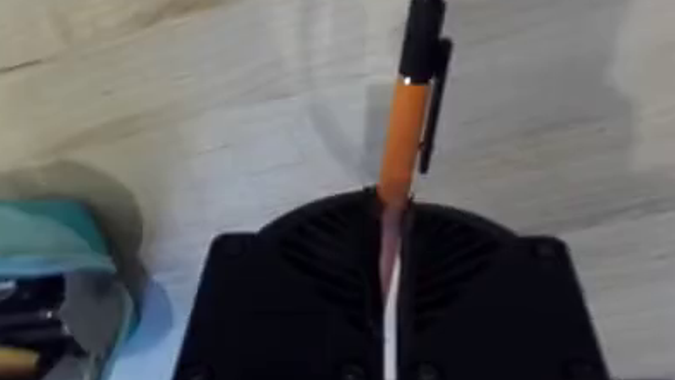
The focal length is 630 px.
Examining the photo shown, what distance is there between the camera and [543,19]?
0.251 m

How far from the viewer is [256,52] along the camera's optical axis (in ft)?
0.913

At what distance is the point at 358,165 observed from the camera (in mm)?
288

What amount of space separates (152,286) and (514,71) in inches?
8.15

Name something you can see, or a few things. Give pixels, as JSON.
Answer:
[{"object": "orange pen", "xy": [411, 110]}]

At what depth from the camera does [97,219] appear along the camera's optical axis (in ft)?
1.053

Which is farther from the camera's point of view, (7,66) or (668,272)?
(7,66)

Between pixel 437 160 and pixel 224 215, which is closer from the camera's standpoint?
pixel 437 160

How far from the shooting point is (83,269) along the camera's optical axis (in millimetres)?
281

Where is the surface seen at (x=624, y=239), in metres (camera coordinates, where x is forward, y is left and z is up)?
(0.277, -0.130, -0.023)

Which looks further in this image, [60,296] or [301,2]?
[60,296]

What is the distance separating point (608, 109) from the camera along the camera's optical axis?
259 millimetres

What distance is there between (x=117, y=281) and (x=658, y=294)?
0.257m

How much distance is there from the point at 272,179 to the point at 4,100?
133mm

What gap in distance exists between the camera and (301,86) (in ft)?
0.919

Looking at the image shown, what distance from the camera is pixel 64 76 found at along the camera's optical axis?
29.8cm

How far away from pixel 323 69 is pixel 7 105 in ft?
0.506

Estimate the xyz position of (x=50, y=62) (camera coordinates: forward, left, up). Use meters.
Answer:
(0.297, 0.132, 0.059)
